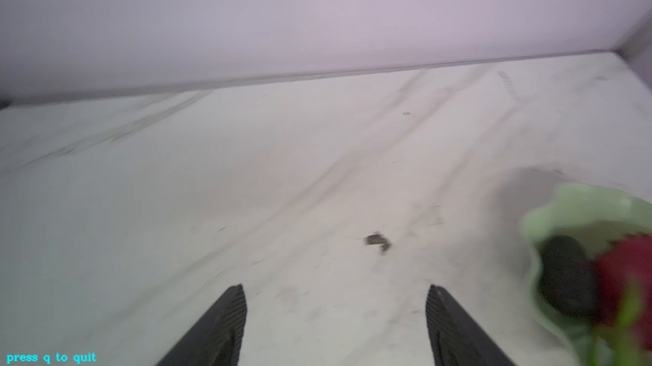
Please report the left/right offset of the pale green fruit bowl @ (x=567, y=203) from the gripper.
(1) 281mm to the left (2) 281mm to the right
(2)
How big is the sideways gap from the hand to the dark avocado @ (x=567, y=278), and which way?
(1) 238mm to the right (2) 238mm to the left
(1)
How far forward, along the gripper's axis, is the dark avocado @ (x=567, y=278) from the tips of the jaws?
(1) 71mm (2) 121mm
(2)
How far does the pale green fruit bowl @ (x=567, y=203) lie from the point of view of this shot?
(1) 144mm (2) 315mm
(2)
